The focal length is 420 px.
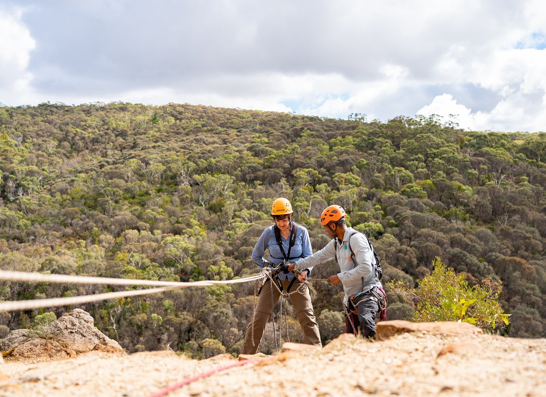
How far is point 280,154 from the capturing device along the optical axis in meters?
53.1

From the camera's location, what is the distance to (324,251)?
4723 mm

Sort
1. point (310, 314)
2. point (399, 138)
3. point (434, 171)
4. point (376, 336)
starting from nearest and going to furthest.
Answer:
1. point (376, 336)
2. point (310, 314)
3. point (434, 171)
4. point (399, 138)

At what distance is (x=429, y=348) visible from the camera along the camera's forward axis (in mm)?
2977

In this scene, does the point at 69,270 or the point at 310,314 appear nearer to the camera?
the point at 310,314

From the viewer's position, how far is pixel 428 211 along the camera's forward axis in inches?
1428

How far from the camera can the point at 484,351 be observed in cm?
272

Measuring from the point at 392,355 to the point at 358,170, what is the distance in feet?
148

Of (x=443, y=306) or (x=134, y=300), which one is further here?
(x=134, y=300)

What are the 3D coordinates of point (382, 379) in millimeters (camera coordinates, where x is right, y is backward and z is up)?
(614, -2369, -1016)

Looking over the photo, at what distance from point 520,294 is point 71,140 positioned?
235 ft

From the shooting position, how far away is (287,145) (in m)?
57.8

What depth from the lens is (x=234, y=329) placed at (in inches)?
909

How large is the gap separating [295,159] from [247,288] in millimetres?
26736

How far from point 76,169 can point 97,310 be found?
37964mm

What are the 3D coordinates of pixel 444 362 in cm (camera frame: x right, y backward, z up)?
(103, -253, -99)

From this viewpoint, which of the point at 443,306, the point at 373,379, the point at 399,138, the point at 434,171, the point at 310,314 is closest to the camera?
the point at 373,379

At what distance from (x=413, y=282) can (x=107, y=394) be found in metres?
24.2

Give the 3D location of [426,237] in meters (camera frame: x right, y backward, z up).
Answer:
(10.99, -30.20, -2.80)

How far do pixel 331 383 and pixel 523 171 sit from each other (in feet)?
162

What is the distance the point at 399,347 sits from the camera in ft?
9.93

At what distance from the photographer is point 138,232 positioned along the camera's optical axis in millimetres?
39156

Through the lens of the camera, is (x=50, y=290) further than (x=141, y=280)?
Yes
